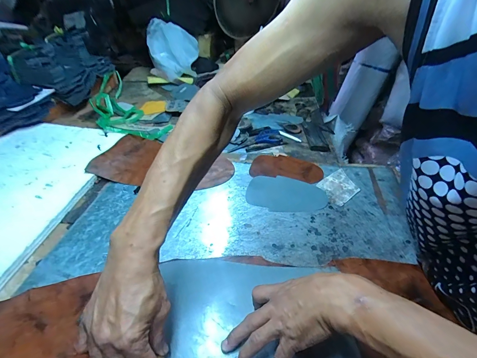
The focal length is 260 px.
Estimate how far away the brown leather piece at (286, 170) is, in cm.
61.5
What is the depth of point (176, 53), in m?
1.088
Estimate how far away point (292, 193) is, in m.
0.543
